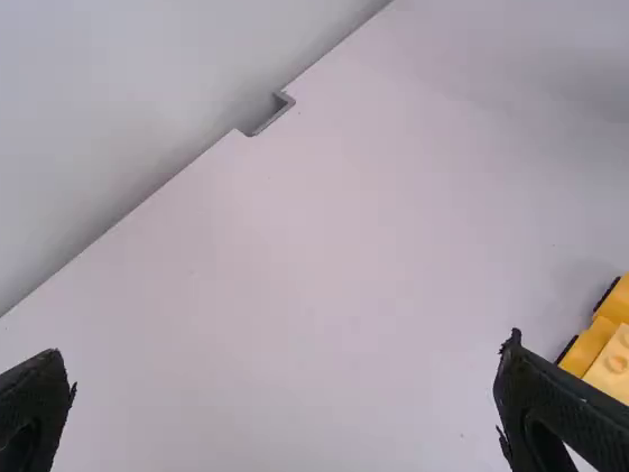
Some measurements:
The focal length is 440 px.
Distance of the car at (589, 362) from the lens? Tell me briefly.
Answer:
I'd say 233 millimetres.
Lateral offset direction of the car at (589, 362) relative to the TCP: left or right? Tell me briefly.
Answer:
Right, I think.
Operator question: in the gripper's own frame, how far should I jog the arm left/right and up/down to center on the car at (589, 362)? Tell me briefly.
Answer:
Move 166 millimetres to the right and 102 millimetres down.
